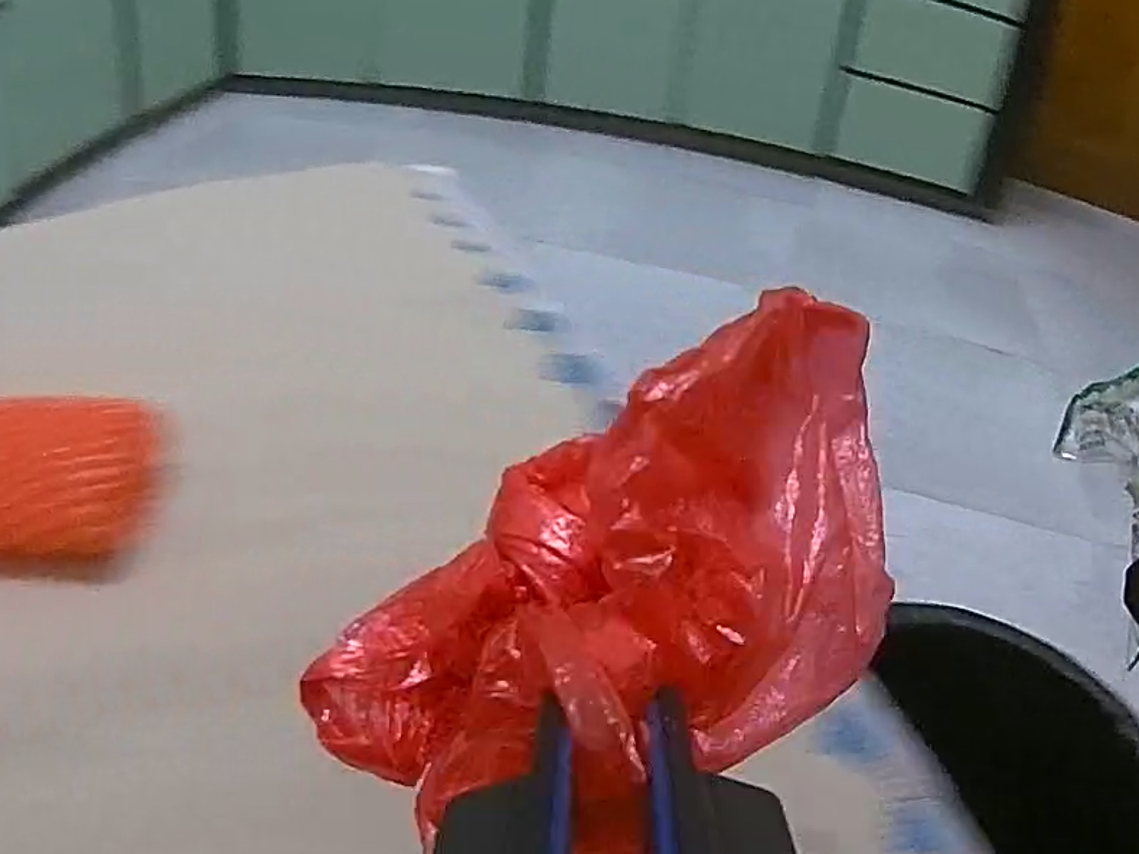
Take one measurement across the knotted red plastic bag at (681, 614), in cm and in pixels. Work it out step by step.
Actual size ~ 6.1 cm
Opposite edges: (522, 463), (796, 724)
Apparent size = sqrt((796 - 522)**2 + (724 - 463)**2) = 378 px
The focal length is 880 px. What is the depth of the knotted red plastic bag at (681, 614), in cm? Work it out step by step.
Distance = focal length * actual size / apparent size = 880 * 6.1 / 378 = 14.2 cm
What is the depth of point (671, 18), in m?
1.860
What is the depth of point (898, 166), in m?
1.953
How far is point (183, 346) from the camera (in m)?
0.349
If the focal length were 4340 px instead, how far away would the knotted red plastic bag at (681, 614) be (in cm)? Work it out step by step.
Distance = focal length * actual size / apparent size = 4340 * 6.1 / 378 = 70.0 cm
